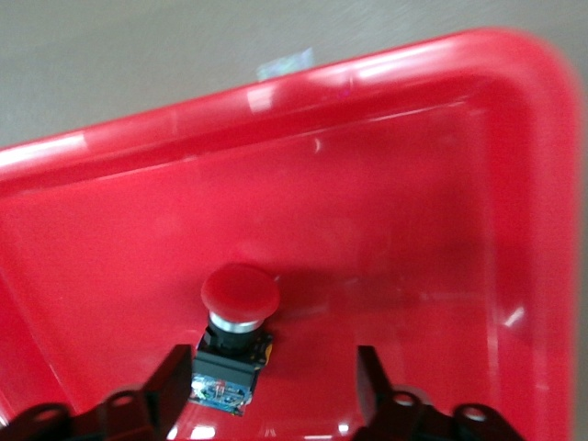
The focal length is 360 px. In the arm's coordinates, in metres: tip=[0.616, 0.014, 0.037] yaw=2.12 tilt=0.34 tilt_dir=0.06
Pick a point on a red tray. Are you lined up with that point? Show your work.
Red tray: pixel (431, 230)
Spot straight below the gripper: (288, 311)
Error right in the image ≈ 0.070 m
Error up in the image ≈ 0.052 m
Image right, in the arm's axes = (cos(yaw), sin(yaw)) = (cos(2.12), sin(2.12)) = (-0.522, 0.853)
Image up, in the arm's axes = (-sin(yaw), cos(yaw)) = (-0.853, -0.522)
Move = error right * image right + error up * image up = 0.070 * (-0.522, 0.853) + 0.052 * (-0.853, -0.522) = (-0.081, 0.033) m
New position = tip + move = (0.616, 0.014) + (-0.081, 0.033) = (0.535, 0.047) m
Distance to move = sqrt((-0.081)^2 + 0.033^2) = 0.087 m
Lined up (within 0.02 m)? 0.087 >= 0.02, so no
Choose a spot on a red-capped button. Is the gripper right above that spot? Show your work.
Red-capped button: pixel (234, 335)
Spot straight below the gripper: (288, 311)
Error right in the image ≈ -0.020 m
Error up in the image ≈ 0.008 m, ignoring height (the point only appears below the landing spot because of the viewpoint)
Image right, in the arm's axes = (cos(yaw), sin(yaw)) = (cos(2.12), sin(2.12)) = (-0.522, 0.853)
Image up, in the arm's axes = (-sin(yaw), cos(yaw)) = (-0.853, -0.522)
Move = error right * image right + error up * image up = -0.020 * (-0.522, 0.853) + 0.008 * (-0.853, -0.522) = (0.004, -0.021) m
New position = tip + move = (0.616, 0.014) + (0.004, -0.021) = (0.620, -0.007) m
Distance to move = sqrt(0.004^2 + (-0.021)^2) = 0.021 m
Lined up (within 0.02 m)? 0.021 >= 0.02, so no
